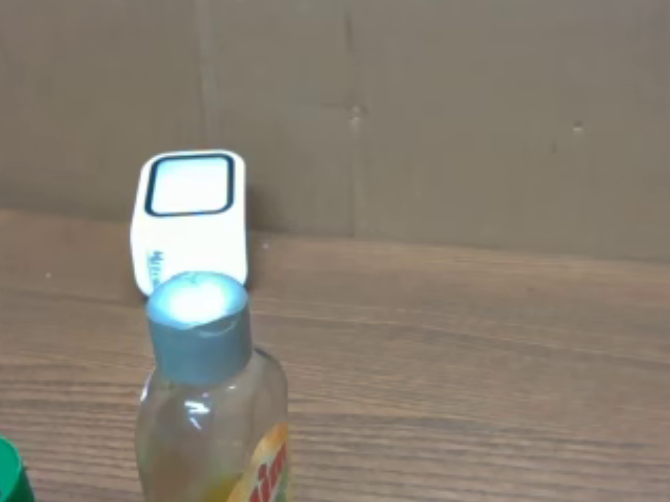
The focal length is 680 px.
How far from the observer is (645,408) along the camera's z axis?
1.336 feet

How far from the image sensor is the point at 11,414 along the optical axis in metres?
0.422

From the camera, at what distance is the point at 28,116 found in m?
0.725

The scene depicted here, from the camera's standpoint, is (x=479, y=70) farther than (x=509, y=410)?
Yes

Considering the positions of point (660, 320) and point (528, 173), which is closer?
point (660, 320)

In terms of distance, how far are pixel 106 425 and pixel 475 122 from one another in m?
0.380

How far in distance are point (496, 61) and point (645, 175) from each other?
0.157 meters

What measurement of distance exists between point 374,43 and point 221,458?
450mm

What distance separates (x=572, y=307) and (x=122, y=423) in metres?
0.337

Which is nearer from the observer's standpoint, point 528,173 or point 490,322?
point 490,322

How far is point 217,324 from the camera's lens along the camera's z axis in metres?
0.206

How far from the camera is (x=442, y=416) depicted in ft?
1.337

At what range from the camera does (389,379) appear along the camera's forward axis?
446 millimetres

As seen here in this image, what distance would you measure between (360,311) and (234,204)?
135mm

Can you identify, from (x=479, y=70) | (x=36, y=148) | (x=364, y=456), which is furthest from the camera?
(x=36, y=148)

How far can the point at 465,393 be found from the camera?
427 millimetres

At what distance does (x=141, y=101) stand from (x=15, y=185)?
20.5 centimetres

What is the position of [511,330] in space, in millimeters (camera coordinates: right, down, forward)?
(129, 58, 494)

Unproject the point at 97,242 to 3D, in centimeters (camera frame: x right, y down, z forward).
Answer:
(-23.1, -0.8, 66.8)

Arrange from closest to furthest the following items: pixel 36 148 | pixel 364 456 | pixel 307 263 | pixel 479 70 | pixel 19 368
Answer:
1. pixel 364 456
2. pixel 19 368
3. pixel 479 70
4. pixel 307 263
5. pixel 36 148

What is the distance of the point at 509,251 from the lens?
24.56 inches

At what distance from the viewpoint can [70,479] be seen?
369mm

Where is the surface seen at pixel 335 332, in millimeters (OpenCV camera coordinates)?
(0, 60, 502)
